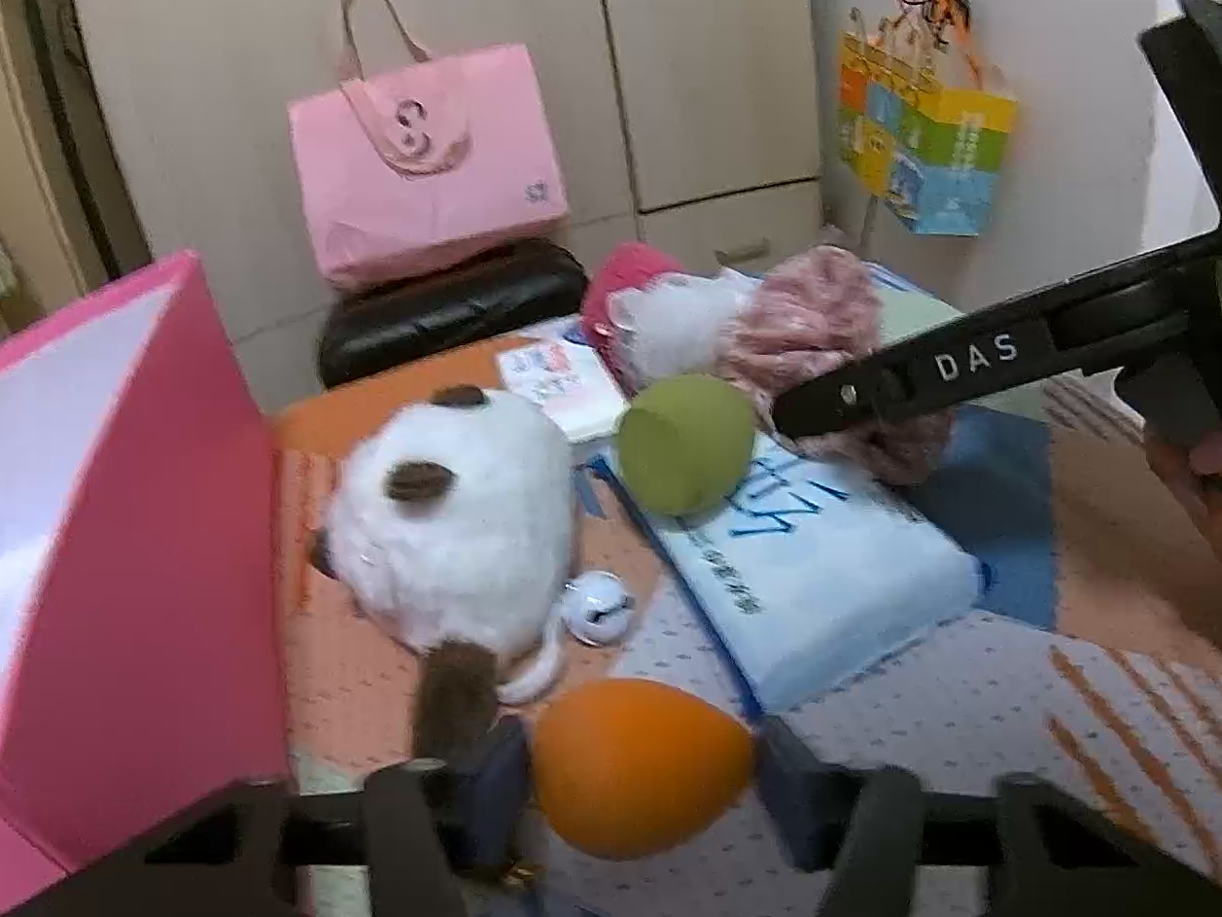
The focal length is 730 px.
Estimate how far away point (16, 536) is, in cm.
28.0
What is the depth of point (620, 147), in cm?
94.6
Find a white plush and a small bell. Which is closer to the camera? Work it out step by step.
White plush: pixel (453, 538), depth: about 18.1 cm
Small bell: pixel (599, 611), depth: about 20.6 cm
Depths: 18.1 < 20.6
Closer to the camera: white plush
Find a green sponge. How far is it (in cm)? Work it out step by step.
Pixel: (686, 445)
Opposite edges: (662, 519), (705, 374)
Apparent size = sqrt((705 - 662)^2 + (519 - 374)^2) = 151 px
True size: about 4.7 cm
Depth = focal length * true size / apparent size = 730 * 4.7 / 151 = 22.7 cm
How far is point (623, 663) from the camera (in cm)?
20.7
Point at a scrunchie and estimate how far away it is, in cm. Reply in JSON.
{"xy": [822, 314], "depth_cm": 23.2}
